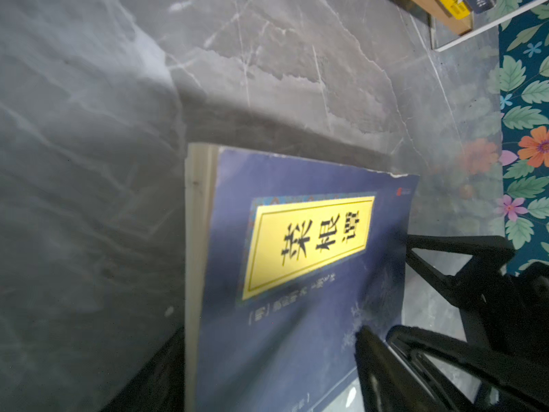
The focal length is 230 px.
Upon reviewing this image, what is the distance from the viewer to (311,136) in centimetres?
14.5

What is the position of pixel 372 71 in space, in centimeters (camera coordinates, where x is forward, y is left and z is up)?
(18.9, -8.1, 10.3)

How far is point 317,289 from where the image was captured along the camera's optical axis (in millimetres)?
103

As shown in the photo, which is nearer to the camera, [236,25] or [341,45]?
[236,25]

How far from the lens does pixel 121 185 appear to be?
8.2 cm

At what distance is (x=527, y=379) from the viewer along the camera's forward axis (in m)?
0.100

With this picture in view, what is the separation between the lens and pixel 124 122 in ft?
0.274

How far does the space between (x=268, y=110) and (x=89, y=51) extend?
7.5cm

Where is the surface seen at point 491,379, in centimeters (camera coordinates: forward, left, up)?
(10.8, -10.5, -7.8)

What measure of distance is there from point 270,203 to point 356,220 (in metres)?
0.062

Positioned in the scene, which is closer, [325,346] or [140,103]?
[140,103]

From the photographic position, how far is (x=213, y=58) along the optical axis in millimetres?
107

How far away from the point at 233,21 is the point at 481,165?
49.6cm

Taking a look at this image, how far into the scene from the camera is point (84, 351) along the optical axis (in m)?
0.075

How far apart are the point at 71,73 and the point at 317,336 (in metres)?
0.137

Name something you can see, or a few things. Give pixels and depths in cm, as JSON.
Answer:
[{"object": "cover", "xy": [300, 249], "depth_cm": 8.7}]

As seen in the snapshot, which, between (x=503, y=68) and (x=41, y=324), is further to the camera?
(x=503, y=68)

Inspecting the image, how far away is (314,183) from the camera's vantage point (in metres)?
0.085
